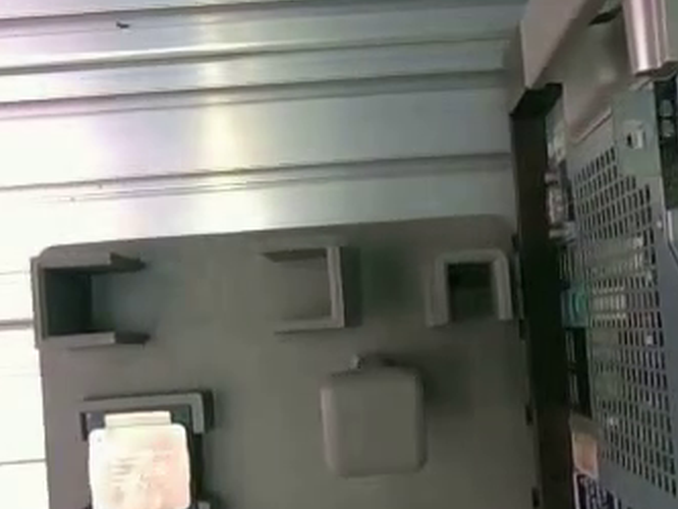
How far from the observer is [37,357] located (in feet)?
1.251

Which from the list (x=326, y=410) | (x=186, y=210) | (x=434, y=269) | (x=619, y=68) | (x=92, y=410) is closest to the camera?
(x=326, y=410)

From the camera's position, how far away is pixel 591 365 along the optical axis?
0.309 m

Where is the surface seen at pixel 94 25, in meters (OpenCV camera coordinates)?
(-0.114, -0.107, 0.393)

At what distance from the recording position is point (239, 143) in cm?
38.4

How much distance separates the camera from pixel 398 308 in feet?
1.206

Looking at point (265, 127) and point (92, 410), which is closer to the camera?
point (92, 410)

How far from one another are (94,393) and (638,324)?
0.241m

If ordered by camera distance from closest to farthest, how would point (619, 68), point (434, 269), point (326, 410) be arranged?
point (326, 410) → point (619, 68) → point (434, 269)

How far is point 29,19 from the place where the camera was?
39.5 centimetres

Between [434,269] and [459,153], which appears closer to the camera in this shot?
[434,269]

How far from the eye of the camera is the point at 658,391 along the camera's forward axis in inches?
9.16

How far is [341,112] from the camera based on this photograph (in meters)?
0.383

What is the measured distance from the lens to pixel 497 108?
1.244 feet

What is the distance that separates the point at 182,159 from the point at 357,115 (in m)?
0.084

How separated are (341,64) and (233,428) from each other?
6.94 inches

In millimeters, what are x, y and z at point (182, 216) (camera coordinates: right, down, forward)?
(-72, -17, 382)

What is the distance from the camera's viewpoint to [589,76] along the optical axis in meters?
0.292

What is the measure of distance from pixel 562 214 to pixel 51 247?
220 millimetres

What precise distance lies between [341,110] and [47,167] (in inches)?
5.47

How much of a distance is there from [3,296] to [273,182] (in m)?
0.135

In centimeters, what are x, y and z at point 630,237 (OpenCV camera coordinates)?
(9.4, -0.6, 25.3)
